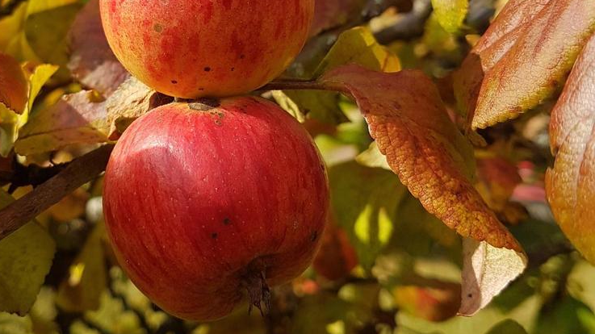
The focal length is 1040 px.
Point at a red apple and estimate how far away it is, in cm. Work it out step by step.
Pixel: (214, 204)
Edges: (120, 262), (313, 143)
Apparent span = sqrt((313 - 120)^2 + (262 - 143)^2) = 227 px
Actual span: about 6.4 cm
Distance = focal length * actual span / apparent span = 1040 * 6.4 / 227 = 29.3 cm
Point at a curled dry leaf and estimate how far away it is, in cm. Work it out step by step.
Pixel: (434, 169)
Edges: (357, 65), (506, 283)
Apparent span = sqrt((506 - 357)^2 + (283 - 65)^2) = 264 px
Actual span: about 7.4 cm
Distance = focal length * actual span / apparent span = 1040 * 7.4 / 264 = 29.2 cm
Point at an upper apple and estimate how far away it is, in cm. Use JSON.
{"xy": [207, 1], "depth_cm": 29.6}
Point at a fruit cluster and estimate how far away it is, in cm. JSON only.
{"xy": [211, 142], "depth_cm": 29.0}
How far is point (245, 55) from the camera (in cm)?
30.4
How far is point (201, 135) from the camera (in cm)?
29.2
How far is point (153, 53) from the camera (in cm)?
30.5
